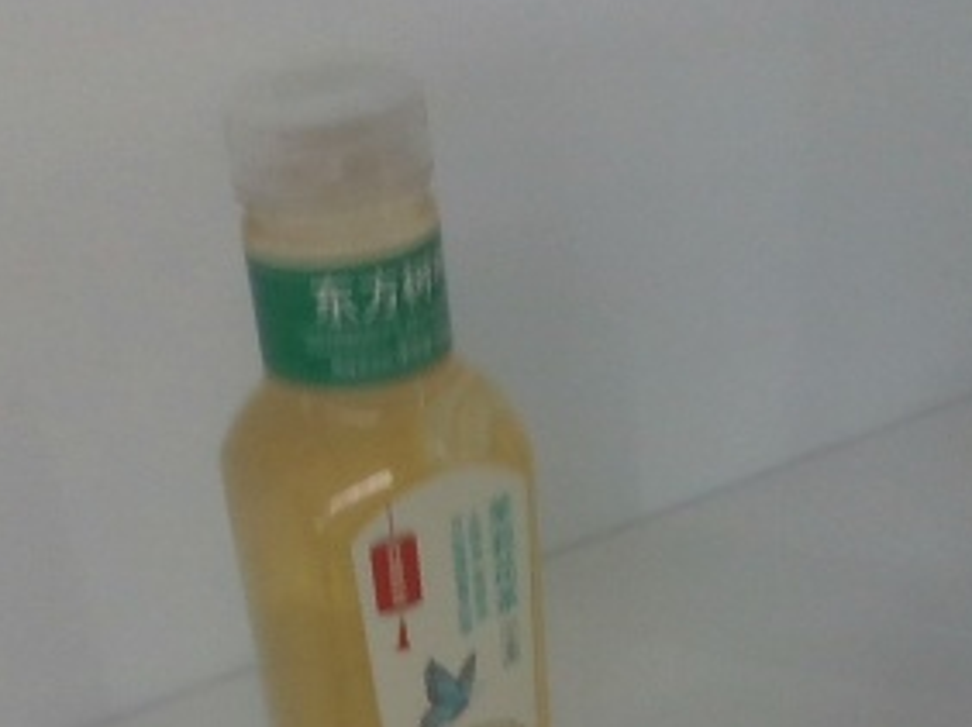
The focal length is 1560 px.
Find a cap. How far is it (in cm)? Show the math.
Pixel: (349, 153)
Opposite edges: (228, 147), (427, 122)
Size in the image = sqrt((427 - 228)^2 + (147 - 122)^2) = 201 px
True size ≈ 3.9 cm
Distance = focal length * true size / size in the image = 1560 * 3.9 / 201 = 30.3 cm
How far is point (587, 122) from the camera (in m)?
0.497
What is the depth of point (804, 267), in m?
0.569
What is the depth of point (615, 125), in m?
0.503
